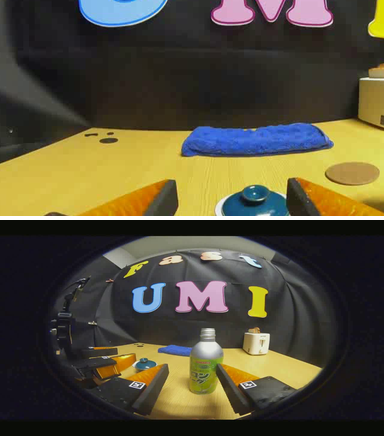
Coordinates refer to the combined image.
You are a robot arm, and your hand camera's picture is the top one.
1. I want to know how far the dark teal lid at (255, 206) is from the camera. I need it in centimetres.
About 17.7 centimetres.
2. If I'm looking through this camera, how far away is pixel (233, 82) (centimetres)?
That's 62.7 centimetres.
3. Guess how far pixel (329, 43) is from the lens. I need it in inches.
21.9 inches.
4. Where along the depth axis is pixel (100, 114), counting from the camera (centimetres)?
Estimated at 68.9 centimetres.
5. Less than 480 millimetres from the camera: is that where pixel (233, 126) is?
No.
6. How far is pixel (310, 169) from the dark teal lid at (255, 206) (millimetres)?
Around 214 millimetres, point to point.
